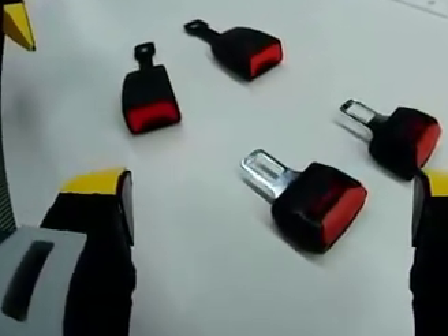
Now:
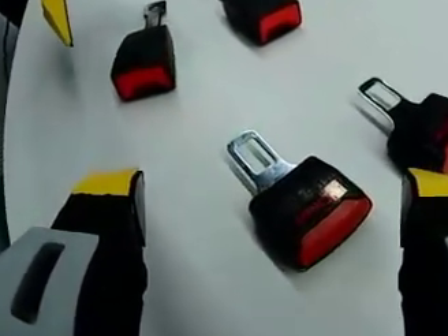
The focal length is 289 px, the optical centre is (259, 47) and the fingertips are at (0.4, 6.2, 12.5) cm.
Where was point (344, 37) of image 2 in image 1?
[320, 68]
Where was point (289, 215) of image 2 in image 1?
[302, 211]
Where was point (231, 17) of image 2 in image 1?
[219, 56]
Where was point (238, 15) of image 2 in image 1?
[226, 55]
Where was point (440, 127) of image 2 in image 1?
[409, 132]
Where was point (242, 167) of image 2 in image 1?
[256, 179]
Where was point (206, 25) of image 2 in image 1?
[198, 64]
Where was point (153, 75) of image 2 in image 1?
[161, 110]
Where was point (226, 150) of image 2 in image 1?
[240, 167]
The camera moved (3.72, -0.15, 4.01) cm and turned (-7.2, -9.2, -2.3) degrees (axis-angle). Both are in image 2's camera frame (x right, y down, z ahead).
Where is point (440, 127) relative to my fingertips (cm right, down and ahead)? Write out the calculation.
In image 1: (409, 132)
Lens distortion: too large to triangulate
Depth by eye ~ 14.3 cm
Right of the camera ~ 10.8 cm
Down from the camera ~ 4.8 cm
Offset = (right, down, depth) - fingertips = (10.8, 4.8, 14.3) - (0.4, 6.2, 12.5) = (10.4, -1.4, 1.8) cm
Is that point where the fingertips would close? no
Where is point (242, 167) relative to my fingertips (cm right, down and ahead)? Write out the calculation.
In image 1: (256, 179)
Lens distortion: large, but it mostly cancels out here
With the camera's turn undone = (256, 179) rotated by (7.2, 9.2, 2.3) degrees = (297, 139)
Disparity in x = 297 - 242 = 55 px
Pixels from centre = 297 - 259 = 38 px
Depth = (focal length * move right - pixels from centre * move ahead) / disparity = (289 * 3.72 - 38 * 4.01) / 55 = (1075.08 - 152.38) / 55 = 922.7 / 55 = 16.8 cm
Right of the camera ~ -1.1 cm
Down from the camera ~ 7.5 cm
Offset = (right, down, depth) - fingertips = (-1.1, 7.5, 16.8) - (0.4, 6.2, 12.5) = (-1.5, 1.3, 4.3) cm
Is that point where the fingertips would close? no
